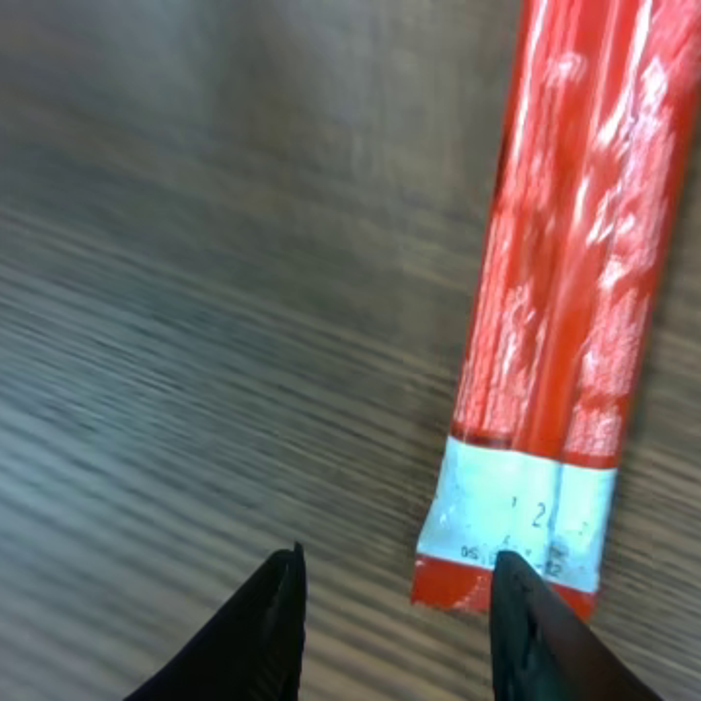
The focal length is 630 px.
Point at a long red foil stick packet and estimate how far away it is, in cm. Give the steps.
Pixel: (608, 51)
Edges: (479, 285), (647, 318)
Span in pixels = sqrt((647 - 479)^2 + (318 - 285)^2) = 171 px
Actual span: about 2.8 cm
Distance = focal length * actual span / span in pixels = 630 * 2.8 / 171 = 10.3 cm
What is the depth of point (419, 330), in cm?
11.6
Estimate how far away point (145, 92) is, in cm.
12.0
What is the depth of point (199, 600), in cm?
13.6
